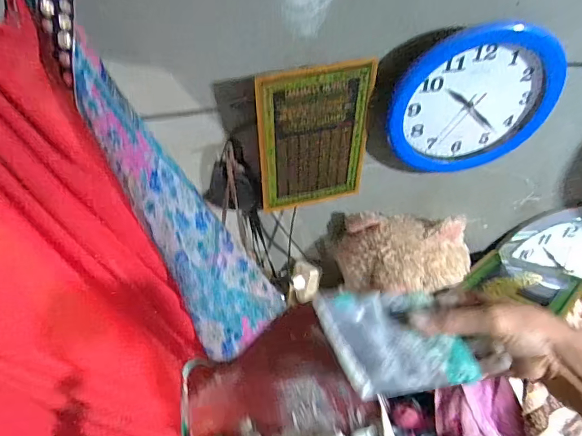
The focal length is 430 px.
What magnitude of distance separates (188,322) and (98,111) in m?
0.318

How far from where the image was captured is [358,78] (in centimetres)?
69.0

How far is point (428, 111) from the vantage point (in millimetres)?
745

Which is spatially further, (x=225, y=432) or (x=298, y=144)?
(x=298, y=144)

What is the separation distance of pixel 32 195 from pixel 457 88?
63.6 cm

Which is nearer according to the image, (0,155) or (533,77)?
(0,155)

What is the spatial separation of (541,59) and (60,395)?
2.557ft

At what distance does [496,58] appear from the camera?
683 millimetres

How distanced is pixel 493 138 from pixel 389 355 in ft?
2.148

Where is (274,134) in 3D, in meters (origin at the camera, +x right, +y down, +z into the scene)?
(-0.027, -0.140, 0.722)

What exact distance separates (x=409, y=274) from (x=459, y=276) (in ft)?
0.375

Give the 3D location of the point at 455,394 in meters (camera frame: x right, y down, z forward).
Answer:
(0.313, 0.335, 0.825)

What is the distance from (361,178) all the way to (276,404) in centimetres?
63.4

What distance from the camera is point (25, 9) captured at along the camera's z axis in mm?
508

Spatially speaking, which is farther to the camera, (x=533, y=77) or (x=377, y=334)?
(x=533, y=77)

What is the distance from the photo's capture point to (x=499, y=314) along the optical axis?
31.2cm

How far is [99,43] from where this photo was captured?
0.680 meters

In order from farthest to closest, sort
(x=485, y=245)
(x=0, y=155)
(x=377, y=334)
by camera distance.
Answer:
(x=485, y=245), (x=0, y=155), (x=377, y=334)

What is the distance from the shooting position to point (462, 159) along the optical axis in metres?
0.856

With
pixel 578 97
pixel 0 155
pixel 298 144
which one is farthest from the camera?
pixel 578 97

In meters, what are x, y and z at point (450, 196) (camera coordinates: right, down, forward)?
(0.343, -0.047, 0.935)

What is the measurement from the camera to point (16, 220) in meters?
0.407

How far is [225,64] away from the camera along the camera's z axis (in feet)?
2.315
